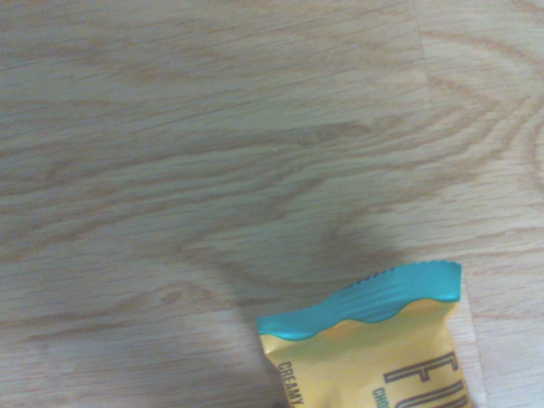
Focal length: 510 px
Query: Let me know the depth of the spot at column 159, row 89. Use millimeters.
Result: Somewhere near 146 mm.
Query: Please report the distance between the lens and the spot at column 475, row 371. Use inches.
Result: About 5.6 in.
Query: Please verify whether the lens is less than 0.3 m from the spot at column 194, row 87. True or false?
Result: True.
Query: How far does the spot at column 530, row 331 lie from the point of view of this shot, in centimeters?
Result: Depth: 14.5 cm.
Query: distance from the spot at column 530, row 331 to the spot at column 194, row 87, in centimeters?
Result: Close to 11.7 cm.
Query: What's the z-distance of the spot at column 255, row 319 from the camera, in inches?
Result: About 5.6 in from the camera.
